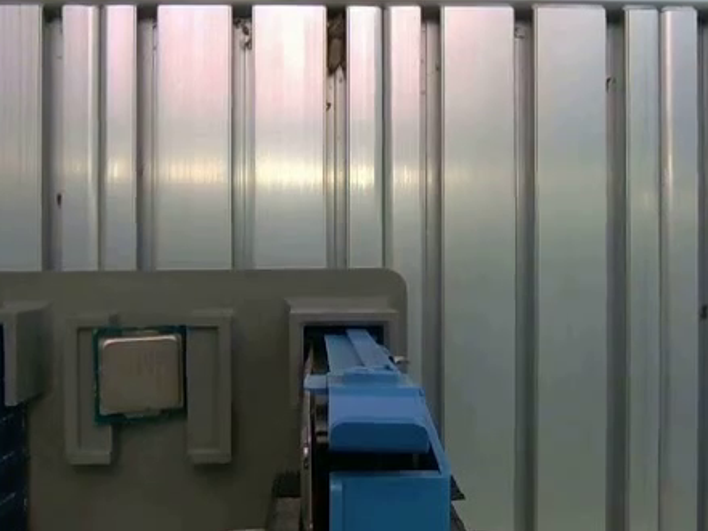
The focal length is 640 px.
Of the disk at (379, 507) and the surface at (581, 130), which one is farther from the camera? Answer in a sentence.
Of the surface at (581, 130) and the disk at (379, 507), the more distant from the viewpoint is the surface at (581, 130).
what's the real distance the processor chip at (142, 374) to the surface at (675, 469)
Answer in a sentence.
From the processor chip at (142, 374) to the surface at (675, 469) it is 229 mm.
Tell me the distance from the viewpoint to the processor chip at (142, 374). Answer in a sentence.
The distance between the lens and the processor chip at (142, 374) is 247 mm.
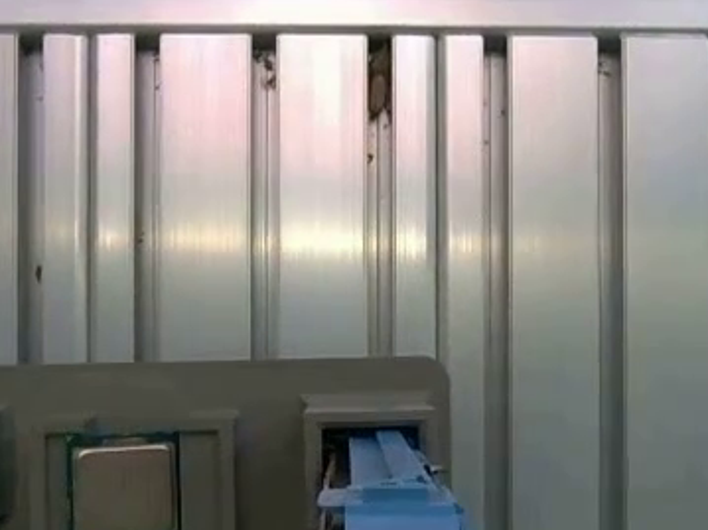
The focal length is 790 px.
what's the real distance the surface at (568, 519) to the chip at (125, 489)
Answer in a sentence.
From the surface at (568, 519) to the chip at (125, 489) it is 149 mm.
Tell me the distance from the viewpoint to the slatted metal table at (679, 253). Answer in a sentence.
The distance between the lens and the slatted metal table at (679, 253) is 273 mm.
